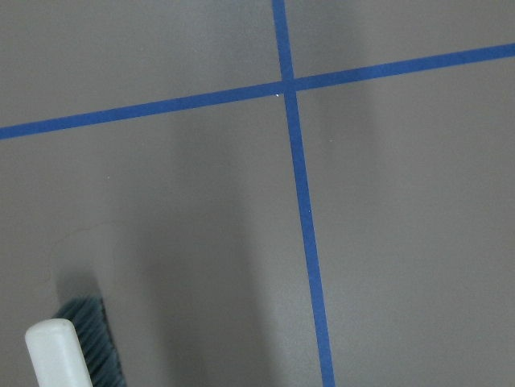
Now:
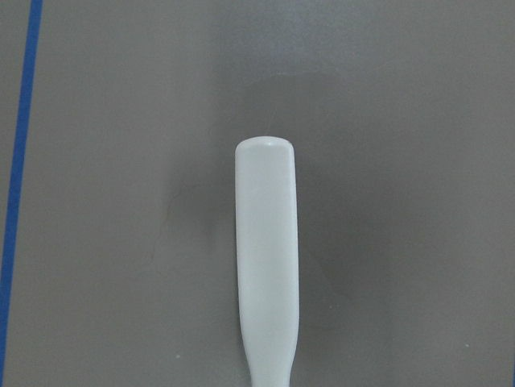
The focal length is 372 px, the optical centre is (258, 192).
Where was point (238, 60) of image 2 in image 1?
[41, 225]
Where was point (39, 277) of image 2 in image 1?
out of view
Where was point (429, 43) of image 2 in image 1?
[201, 175]
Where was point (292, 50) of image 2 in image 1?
[84, 206]
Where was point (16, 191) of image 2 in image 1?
out of view
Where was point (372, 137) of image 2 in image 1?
[172, 270]
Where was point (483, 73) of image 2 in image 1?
[255, 193]
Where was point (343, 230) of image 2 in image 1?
[166, 355]
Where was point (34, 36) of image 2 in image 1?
out of view
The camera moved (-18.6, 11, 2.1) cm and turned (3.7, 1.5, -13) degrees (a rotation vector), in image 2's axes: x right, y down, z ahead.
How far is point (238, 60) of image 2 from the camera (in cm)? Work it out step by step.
Same point in image 1: (41, 225)
Lens distortion: small
Without the rotation = (41, 225) rotated by (-3.7, -1.5, 13) degrees = (22, 198)
Parallax in x = 22 - 238 = -216 px
Pixels from centre = 22 - 258 = -236 px
Depth = (focal length * move right - pixels from centre * move ahead) / parallax = (372 * (-18.6) - (-236) * 2.1) / (-216) = (-6919.2 - (-495.6)) / (-216) = -6423.6 / (-216) = 29.7 cm
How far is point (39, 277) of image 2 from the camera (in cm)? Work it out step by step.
Same point in image 1: out of view, so can't triangulate
Depth ≈ 30.2 cm
